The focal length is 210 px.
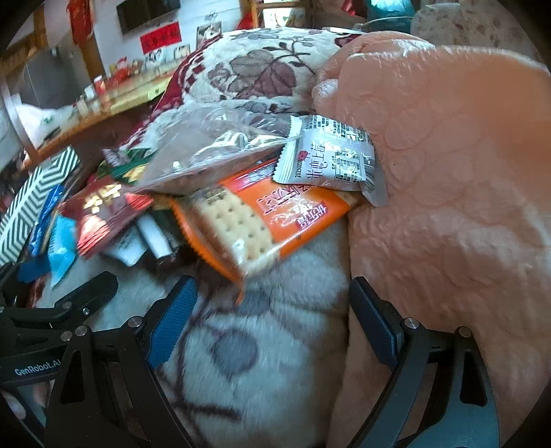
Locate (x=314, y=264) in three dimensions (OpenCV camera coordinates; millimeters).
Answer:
(26, 24, 129)

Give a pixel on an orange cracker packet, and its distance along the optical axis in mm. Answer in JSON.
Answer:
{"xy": [255, 221], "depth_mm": 112}

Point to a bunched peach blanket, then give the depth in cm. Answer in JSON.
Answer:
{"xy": [448, 172], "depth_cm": 8.5}

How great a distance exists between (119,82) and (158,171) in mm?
2394

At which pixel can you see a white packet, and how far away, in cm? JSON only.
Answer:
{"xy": [331, 155], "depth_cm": 12.4}

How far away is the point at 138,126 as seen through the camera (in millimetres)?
299

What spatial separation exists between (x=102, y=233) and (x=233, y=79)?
1.228 ft

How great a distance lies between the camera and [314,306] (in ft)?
0.371

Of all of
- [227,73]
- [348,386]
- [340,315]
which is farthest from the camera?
[227,73]

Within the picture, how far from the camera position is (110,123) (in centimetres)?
47.2

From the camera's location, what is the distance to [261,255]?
0.341 feet

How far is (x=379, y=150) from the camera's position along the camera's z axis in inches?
5.25

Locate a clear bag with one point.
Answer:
(214, 145)

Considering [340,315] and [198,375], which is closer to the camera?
[198,375]

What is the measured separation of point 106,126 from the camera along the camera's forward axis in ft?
1.587

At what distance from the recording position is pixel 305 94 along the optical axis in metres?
0.319

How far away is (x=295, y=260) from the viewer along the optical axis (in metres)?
0.129

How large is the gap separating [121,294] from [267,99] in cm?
34.6

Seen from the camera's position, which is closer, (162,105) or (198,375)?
(198,375)

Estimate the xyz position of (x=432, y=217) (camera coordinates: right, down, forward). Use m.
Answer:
(0.080, -0.004, 0.085)

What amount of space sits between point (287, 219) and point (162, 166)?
0.246 feet
